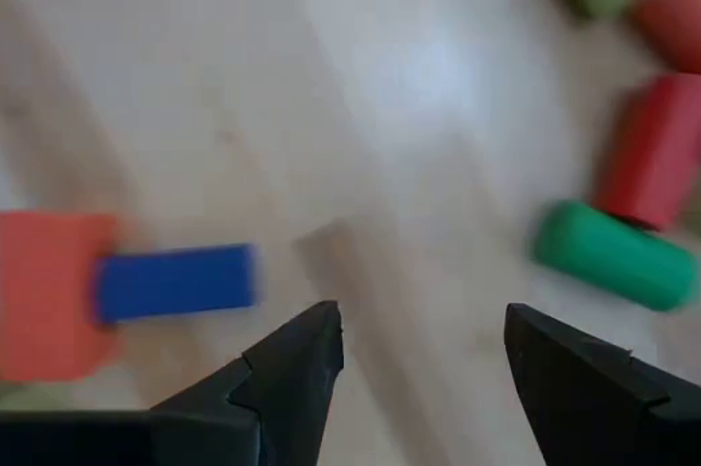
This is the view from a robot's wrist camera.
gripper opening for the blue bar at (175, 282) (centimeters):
2.4
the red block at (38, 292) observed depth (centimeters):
14.9
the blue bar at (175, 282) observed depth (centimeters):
16.6
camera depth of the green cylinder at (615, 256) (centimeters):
16.8
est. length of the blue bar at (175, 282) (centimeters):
5.8
